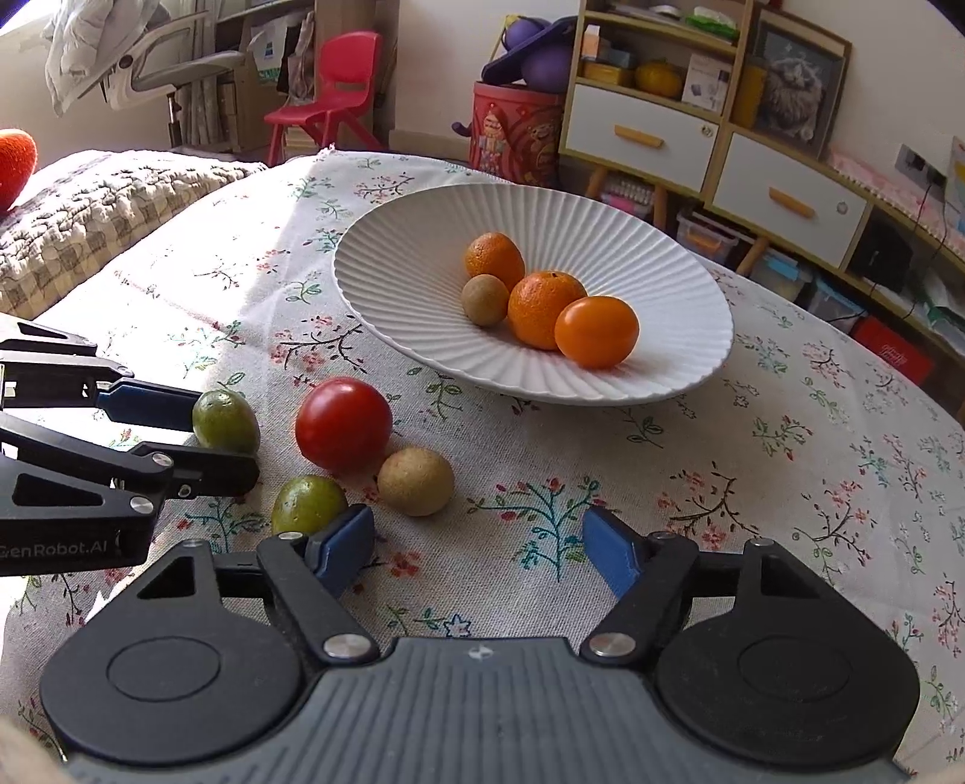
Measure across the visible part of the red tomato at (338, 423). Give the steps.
Physical size: about 3.6 cm
Edges: (299, 408), (387, 442)
Size in pixels = sqrt((387 - 299)^2 + (442 - 408)^2) = 94 px
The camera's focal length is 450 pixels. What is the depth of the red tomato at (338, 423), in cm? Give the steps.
Distance from the camera = focal length * physical size / size in pixels = 450 * 3.6 / 94 = 17.2 cm
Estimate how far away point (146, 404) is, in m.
0.144
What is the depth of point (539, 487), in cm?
17.3
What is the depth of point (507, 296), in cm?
22.2
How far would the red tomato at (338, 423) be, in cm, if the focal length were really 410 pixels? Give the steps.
Distance from the camera = focal length * physical size / size in pixels = 410 * 3.6 / 94 = 15.7 cm
